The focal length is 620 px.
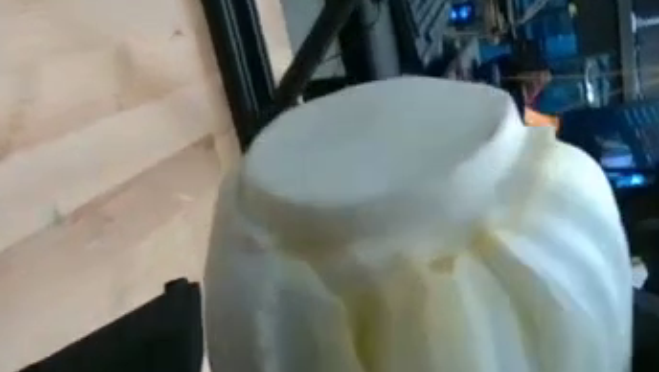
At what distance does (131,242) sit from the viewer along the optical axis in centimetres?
44.3

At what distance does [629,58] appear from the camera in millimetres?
4593

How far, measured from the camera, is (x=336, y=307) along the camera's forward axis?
0.074 meters

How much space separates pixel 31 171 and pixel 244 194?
324 mm

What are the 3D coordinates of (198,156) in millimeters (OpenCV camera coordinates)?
(-111, -25, 536)

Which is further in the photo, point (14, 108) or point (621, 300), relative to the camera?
point (14, 108)

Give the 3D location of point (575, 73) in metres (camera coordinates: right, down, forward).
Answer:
(1.879, -0.852, 4.673)

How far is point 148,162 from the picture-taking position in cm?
47.0

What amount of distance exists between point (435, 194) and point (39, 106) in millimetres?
357

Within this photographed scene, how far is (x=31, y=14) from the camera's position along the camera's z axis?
380mm

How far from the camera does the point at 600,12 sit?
14.955ft

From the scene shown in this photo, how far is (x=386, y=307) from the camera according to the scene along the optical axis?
73mm

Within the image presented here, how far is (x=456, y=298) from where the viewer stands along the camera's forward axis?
73 mm

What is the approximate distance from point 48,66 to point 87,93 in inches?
1.30

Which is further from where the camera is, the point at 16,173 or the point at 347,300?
the point at 16,173

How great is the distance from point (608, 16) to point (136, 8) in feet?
15.669

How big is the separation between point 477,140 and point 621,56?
200.57 inches

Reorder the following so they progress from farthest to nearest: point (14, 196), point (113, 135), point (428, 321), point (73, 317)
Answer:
point (113, 135)
point (73, 317)
point (14, 196)
point (428, 321)

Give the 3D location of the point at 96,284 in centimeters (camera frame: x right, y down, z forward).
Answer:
(-15.0, 6.4, 40.6)

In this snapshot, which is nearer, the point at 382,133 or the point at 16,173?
the point at 382,133

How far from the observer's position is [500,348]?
73mm

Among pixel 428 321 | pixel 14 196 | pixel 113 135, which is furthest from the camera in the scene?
pixel 113 135

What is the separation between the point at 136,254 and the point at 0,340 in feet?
0.404
